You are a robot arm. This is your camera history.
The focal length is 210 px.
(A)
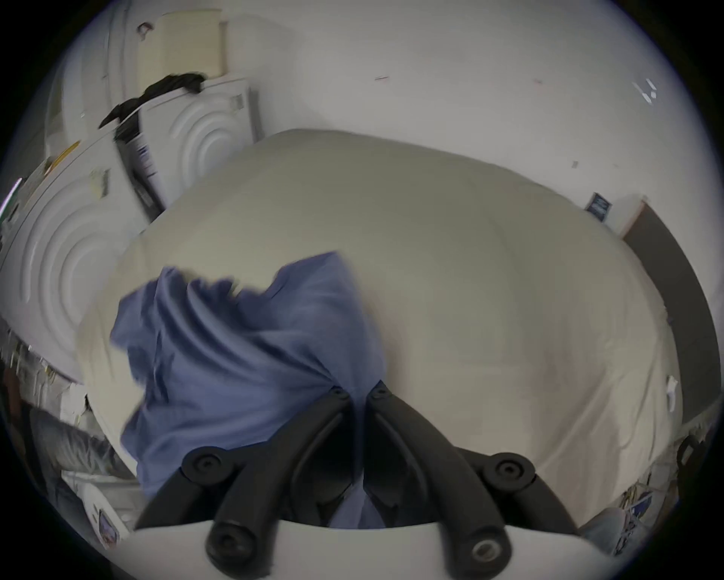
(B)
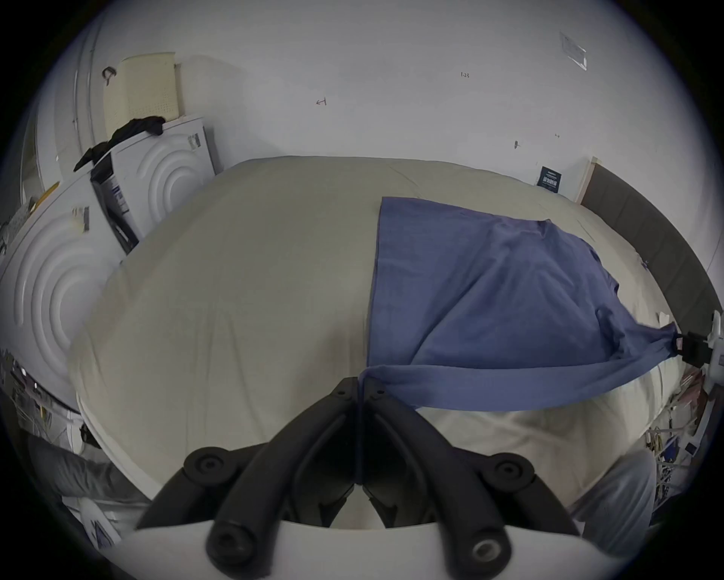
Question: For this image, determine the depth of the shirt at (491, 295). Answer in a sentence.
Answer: It's roughly 24.7cm from the lens.

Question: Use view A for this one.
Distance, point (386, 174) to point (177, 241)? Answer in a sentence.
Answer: I'd say 50.3cm.

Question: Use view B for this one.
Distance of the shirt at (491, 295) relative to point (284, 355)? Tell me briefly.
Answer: Roughly 26.3cm.

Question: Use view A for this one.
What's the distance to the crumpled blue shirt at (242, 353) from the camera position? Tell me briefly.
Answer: About 18.7cm.

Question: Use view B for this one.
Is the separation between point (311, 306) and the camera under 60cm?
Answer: Yep.

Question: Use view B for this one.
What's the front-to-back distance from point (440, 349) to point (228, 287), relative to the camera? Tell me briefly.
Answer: Roughly 8.1cm farther from the camera.

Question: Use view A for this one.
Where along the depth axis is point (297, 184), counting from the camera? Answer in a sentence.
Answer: Point (297, 184) sits about 43.1cm away.

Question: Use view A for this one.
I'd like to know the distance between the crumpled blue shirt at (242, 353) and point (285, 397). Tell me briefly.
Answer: 6.1cm or so.

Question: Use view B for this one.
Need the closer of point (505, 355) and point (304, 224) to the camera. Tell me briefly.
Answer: Point (505, 355), by the look of it.

